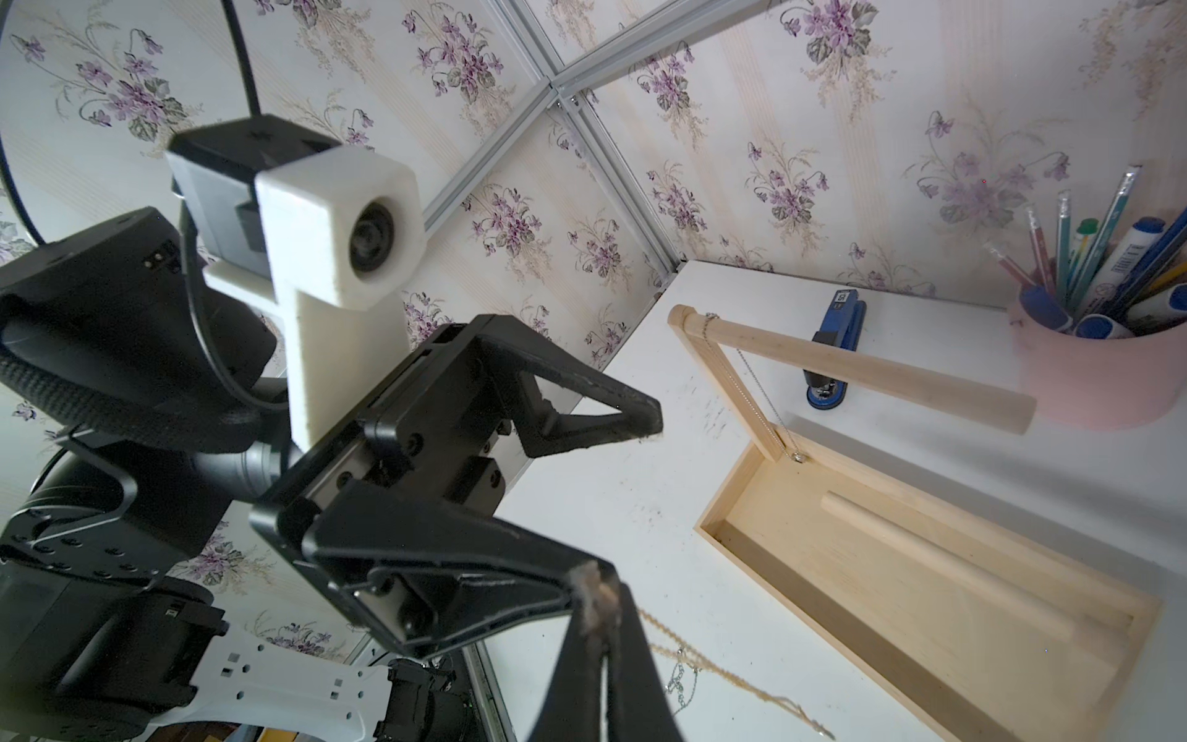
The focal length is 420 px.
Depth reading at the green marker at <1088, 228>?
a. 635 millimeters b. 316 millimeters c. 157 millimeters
b

